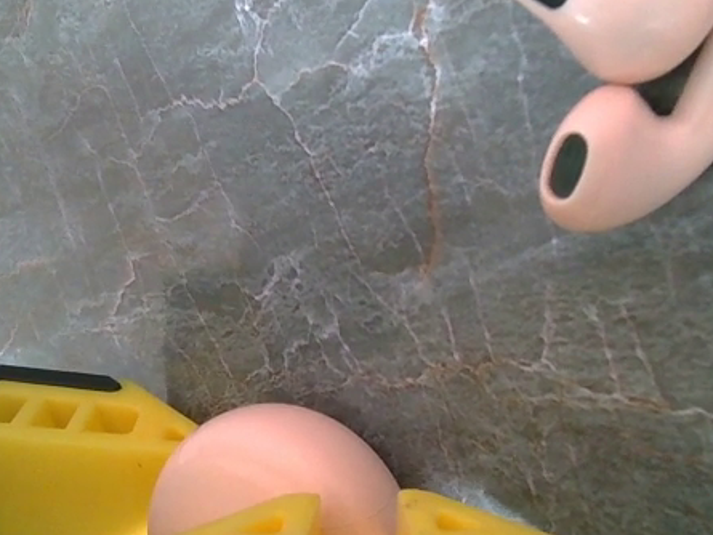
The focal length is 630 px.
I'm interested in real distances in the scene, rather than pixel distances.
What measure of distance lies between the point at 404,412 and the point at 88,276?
9.2 centimetres

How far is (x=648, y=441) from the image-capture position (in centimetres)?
7.9

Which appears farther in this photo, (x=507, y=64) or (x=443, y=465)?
(x=443, y=465)

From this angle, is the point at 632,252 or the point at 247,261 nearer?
the point at 632,252

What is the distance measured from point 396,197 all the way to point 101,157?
3.03 inches

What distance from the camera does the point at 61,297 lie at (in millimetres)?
164

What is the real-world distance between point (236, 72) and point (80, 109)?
1.99 inches

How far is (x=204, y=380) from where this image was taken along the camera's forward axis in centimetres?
13.5

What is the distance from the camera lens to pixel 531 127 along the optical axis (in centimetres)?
7.8

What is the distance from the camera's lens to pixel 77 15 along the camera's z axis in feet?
0.42

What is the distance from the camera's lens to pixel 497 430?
0.09m

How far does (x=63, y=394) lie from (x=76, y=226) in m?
0.04

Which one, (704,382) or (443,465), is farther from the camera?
(443,465)

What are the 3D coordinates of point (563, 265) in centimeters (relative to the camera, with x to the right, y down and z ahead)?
(2.7, 0.0, 8.0)

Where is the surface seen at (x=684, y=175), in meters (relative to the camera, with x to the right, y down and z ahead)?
(0.034, -0.009, 0.064)

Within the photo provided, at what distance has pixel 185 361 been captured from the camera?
0.451ft

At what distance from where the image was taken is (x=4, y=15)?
5.78 inches
